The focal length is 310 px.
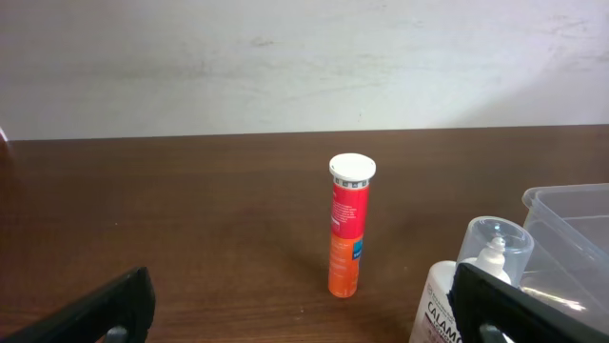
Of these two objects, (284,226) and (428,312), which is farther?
(284,226)

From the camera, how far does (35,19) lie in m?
0.519

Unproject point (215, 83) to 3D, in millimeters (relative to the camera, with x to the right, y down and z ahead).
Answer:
(-171, -169, 586)

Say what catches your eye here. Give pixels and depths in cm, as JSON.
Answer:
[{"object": "white lotion bottle", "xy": [437, 303], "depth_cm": 19.7}, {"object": "orange tube", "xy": [347, 229], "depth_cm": 25.1}]

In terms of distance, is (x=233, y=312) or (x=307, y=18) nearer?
(x=233, y=312)

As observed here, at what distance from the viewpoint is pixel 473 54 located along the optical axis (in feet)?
1.910

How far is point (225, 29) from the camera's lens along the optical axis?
1.773 ft

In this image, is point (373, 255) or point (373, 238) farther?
point (373, 238)

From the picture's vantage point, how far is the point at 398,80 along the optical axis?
599mm

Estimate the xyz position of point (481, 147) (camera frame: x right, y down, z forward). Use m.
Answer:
(0.327, -0.047, 0.573)

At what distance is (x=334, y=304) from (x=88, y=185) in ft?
1.386

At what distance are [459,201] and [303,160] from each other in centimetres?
25.0

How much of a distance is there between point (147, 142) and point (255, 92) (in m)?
0.235

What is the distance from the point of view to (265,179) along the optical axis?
0.483 metres

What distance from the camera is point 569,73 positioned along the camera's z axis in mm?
609

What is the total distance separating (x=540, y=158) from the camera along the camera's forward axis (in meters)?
0.530

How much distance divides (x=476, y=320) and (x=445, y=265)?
133 millimetres

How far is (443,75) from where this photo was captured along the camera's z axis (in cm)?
59.9
